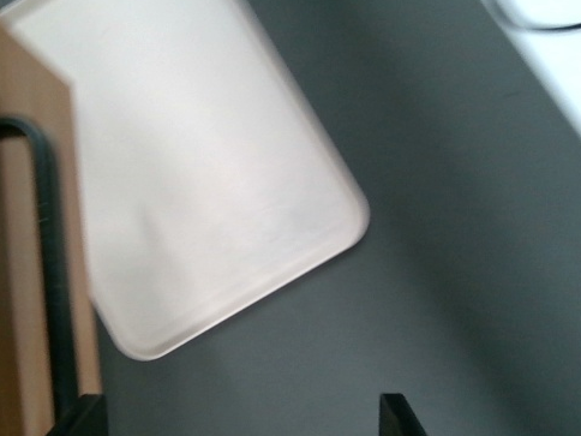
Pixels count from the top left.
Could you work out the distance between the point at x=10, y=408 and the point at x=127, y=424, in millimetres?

~298 mm

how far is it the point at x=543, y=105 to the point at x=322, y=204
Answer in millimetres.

~236 mm

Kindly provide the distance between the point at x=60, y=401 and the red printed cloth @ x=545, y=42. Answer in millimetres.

This image doesn't seem to have a red printed cloth in it.

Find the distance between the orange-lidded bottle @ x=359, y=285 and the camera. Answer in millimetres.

This image doesn't seem to have an orange-lidded bottle in it.

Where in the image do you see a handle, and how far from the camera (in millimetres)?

x=53, y=280, 199 mm

